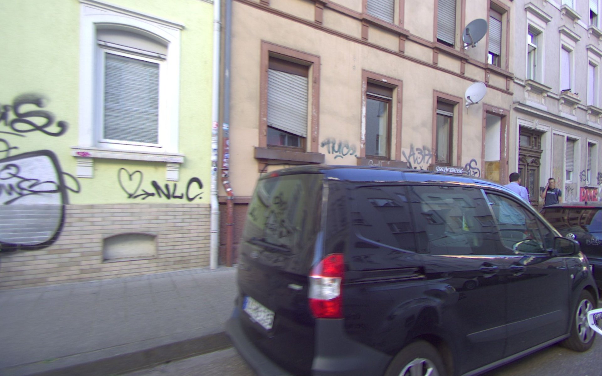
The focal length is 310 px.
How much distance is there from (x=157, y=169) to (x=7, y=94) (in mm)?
1992

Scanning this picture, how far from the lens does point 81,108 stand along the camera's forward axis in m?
4.39

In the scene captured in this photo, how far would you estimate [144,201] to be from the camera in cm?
485

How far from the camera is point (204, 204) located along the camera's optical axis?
5.28m

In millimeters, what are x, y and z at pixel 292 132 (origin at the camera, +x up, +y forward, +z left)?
(1157, 6396, 225)

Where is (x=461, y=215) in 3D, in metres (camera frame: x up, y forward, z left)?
(-0.19, 2.41, -1.23)

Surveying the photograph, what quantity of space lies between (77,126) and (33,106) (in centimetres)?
53

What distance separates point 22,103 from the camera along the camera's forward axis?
4090 mm

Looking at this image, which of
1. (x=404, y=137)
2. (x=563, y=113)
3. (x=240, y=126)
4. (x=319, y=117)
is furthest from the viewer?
(x=563, y=113)

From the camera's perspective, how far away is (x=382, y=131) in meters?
8.12

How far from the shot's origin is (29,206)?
4.11 metres

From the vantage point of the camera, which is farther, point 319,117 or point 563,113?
point 563,113

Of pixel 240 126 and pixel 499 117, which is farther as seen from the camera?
pixel 499 117

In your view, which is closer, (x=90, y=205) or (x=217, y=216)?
(x=90, y=205)

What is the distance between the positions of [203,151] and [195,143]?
0.61 feet

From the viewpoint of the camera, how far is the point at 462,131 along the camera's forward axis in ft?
30.1

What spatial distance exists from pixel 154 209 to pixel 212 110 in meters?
1.84

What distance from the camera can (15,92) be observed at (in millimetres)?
4055

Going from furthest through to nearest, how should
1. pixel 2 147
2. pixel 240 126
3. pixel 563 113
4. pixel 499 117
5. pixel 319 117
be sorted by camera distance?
pixel 563 113
pixel 499 117
pixel 319 117
pixel 240 126
pixel 2 147

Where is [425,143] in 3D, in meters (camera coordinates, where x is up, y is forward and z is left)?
(1.22, 8.34, -3.30)

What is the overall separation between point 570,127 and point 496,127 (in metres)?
5.38

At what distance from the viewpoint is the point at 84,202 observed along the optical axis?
4.42 metres

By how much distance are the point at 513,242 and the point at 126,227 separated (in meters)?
4.99
